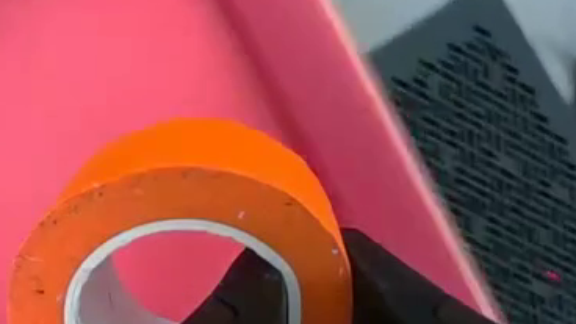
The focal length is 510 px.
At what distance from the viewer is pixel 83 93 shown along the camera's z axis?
0.15 m

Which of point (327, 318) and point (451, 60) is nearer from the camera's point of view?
point (327, 318)

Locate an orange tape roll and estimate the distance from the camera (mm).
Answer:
(179, 218), 81 mm

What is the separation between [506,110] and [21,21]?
0.41 meters

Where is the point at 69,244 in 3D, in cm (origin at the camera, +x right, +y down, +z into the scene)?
(-3.6, 1.4, 8.1)

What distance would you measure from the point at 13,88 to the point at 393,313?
129mm

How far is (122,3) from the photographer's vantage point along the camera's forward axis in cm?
15.0

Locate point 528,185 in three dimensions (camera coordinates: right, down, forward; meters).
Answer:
(0.208, 0.021, 0.451)

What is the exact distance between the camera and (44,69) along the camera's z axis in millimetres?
146

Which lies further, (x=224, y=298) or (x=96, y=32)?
(x=96, y=32)

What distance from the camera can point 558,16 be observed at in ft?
3.49

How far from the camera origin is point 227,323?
6.4cm

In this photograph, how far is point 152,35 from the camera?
0.15 meters

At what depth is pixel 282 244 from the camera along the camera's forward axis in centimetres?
8.3

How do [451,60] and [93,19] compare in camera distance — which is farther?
[451,60]

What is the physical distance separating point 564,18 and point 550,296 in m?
0.82

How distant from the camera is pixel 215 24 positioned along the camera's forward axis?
15.3 cm

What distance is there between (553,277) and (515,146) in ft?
0.39
